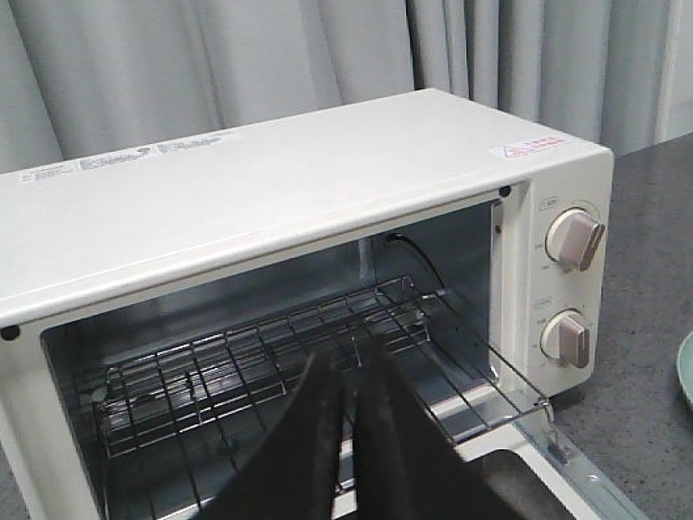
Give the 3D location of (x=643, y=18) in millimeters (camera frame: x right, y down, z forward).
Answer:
(398, -323, 850)

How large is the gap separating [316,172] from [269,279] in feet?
0.57

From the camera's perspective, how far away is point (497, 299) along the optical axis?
41.2cm

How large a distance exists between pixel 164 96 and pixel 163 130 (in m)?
0.03

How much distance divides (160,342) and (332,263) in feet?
0.50

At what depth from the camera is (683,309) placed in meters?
0.57

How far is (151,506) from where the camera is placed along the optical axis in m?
0.40

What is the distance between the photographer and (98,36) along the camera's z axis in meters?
0.54

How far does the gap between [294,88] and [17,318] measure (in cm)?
40.4

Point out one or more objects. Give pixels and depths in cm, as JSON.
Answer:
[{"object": "oven", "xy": [271, 190], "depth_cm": 36.7}]

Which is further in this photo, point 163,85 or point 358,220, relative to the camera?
point 163,85

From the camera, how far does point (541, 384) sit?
1.409 feet

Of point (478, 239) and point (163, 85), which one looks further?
point (163, 85)

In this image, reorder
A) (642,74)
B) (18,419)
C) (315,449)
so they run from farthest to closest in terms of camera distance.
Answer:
1. (642,74)
2. (18,419)
3. (315,449)

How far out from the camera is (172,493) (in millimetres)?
414

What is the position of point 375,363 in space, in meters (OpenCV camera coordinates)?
(0.005, 0.017, 0.108)

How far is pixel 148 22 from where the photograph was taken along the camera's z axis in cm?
55.4

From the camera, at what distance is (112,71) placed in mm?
552
